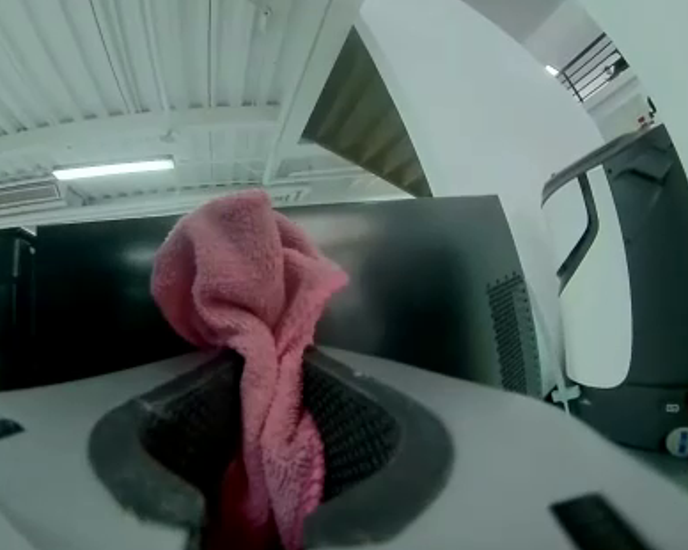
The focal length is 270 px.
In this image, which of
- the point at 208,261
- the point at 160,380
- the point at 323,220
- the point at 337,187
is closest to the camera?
the point at 160,380

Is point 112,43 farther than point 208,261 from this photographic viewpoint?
Yes

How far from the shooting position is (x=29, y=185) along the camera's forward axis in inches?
63.72

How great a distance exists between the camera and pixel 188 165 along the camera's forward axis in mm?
2709

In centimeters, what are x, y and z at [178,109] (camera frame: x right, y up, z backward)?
(-144.2, 147.1, -177.4)

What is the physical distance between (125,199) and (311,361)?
403.8 centimetres

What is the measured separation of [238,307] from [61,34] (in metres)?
2.295

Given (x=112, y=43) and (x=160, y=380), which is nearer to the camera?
(x=160, y=380)

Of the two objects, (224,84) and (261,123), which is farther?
(261,123)

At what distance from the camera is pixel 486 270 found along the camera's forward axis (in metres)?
0.225

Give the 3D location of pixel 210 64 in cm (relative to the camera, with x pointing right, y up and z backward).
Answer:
(-95.3, 159.4, -145.4)

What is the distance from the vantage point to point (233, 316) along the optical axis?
0.094 m

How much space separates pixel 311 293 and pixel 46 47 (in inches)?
94.96

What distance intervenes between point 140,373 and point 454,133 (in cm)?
152.3

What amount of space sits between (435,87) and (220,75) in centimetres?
164.3

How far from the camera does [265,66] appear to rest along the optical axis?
1.673m

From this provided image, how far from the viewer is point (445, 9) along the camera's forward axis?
1755 mm

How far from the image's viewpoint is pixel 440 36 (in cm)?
151.1

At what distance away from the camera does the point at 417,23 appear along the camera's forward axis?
4.694 feet

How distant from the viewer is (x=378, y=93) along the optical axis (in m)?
2.043

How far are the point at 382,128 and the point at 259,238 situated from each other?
8.981 ft

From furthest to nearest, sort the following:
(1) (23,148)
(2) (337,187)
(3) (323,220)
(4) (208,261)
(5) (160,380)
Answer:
(2) (337,187) → (1) (23,148) → (3) (323,220) → (4) (208,261) → (5) (160,380)

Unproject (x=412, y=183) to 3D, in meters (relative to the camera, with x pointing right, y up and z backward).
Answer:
(0.806, 1.002, -2.976)
